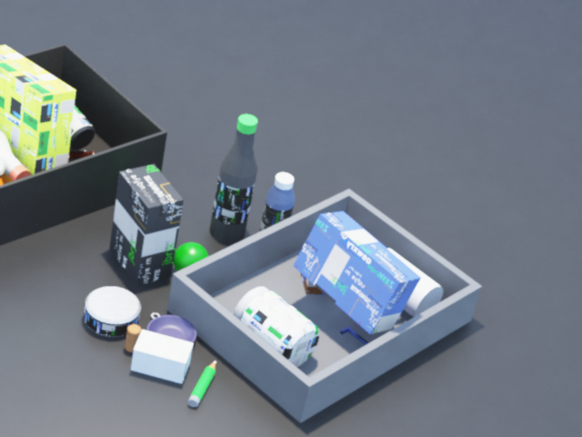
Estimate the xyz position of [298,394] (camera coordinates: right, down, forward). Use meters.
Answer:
(0.011, 0.258, 2.404)

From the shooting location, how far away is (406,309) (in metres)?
2.638

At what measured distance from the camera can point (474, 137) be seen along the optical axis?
310.4 cm

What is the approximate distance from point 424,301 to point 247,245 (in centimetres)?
29.6

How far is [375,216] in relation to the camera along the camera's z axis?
273.5cm

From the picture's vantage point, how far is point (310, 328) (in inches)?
97.39

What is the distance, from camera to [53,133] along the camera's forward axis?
104.60 inches

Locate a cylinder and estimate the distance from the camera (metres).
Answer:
(132, 337), 2.462 metres

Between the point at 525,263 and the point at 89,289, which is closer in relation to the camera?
the point at 89,289

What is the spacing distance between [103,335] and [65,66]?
2.039 feet

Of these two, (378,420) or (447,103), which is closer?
(378,420)

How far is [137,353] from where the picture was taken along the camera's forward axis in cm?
242.9

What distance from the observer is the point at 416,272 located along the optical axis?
8.664 feet

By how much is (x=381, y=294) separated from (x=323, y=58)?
0.860 m

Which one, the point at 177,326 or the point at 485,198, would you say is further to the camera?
the point at 485,198

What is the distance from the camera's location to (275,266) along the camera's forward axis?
2.697 m

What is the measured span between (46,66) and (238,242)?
54.1 cm

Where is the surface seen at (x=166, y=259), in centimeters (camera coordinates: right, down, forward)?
(-19.7, 6.4, 260.3)
